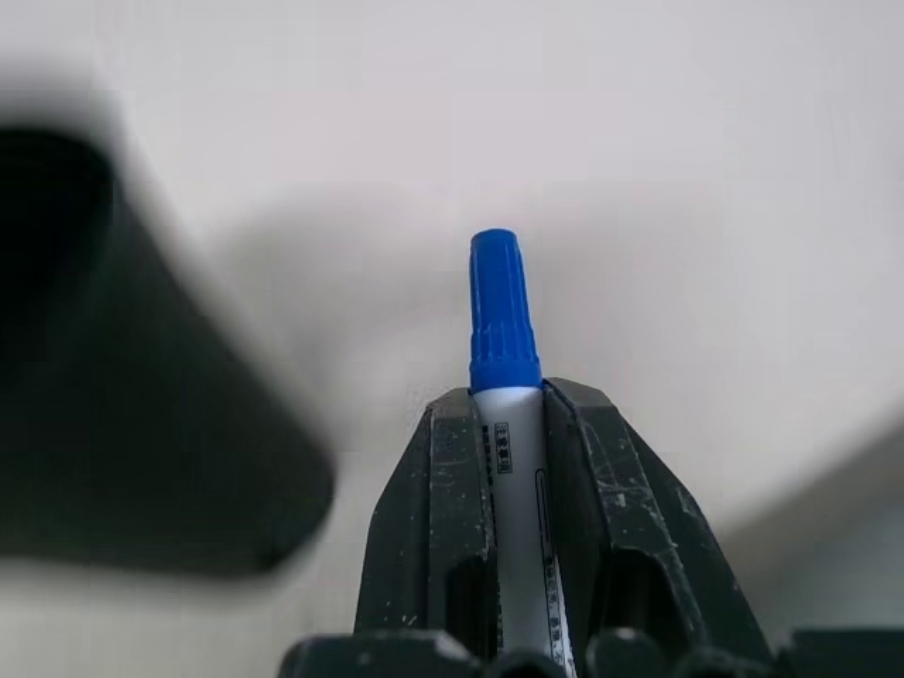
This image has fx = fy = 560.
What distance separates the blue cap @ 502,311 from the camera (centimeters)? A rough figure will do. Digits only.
10
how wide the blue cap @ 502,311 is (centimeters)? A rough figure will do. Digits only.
1
